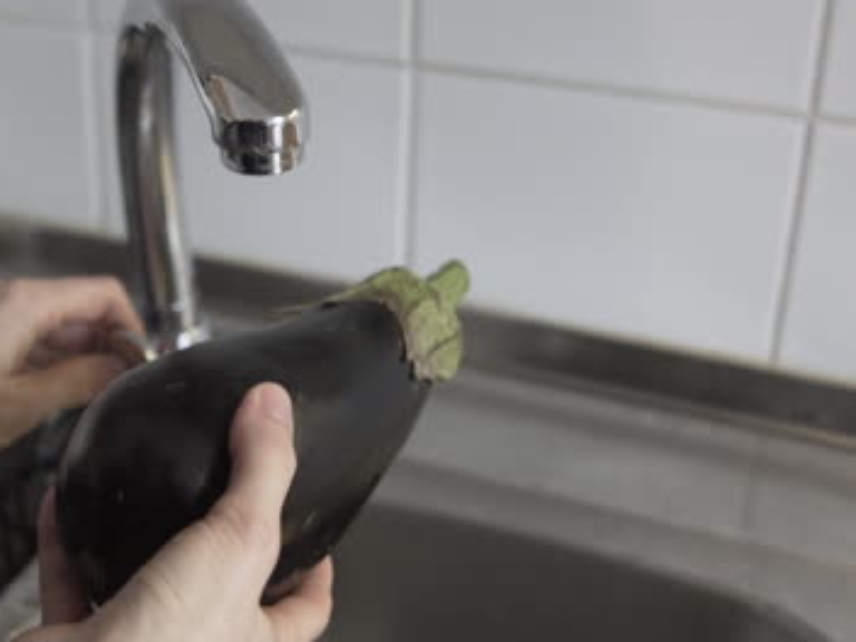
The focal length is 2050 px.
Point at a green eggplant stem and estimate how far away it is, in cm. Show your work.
Pixel: (421, 314)
Opposite edges: (385, 271), (460, 363)
Size in pixels = sqrt((460 - 385)**2 + (363 - 271)**2) = 119 px
Real size ~ 5.4 cm
Depth = focal length * real size / size in pixels = 2050 * 5.4 / 119 = 93.0 cm
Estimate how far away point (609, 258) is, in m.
1.102
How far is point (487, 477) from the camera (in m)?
1.095
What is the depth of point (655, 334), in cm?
111.3
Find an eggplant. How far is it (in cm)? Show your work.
Pixel: (203, 392)
Opposite edges: (62, 528), (465, 290)
Size in pixels = sqrt((465 - 62)**2 + (528 - 290)**2) = 468 px
Real size ~ 20.1 cm
Depth = focal length * real size / size in pixels = 2050 * 20.1 / 468 = 88.0 cm
